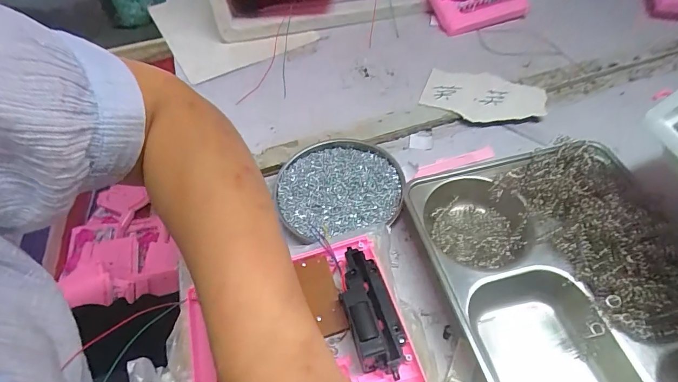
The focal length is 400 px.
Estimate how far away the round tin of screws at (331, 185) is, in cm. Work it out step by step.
Edge pixels: (273, 191), (404, 191)
Actual size ≈ 13.8 cm
Size in pixels = 404 − 273 = 131 px
Depth = focal length × actual size / size in pixels = 400 × 13.8 / 131 = 42.1 cm
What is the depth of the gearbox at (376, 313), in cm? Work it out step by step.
Edge pixels: (355, 248), (395, 380)
Actual size ≈ 10.7 cm
Size in pixels = √((395 − 355)² + (380 − 248)²) = 138 px
Depth = focal length × actual size / size in pixels = 400 × 10.7 / 138 = 31.0 cm
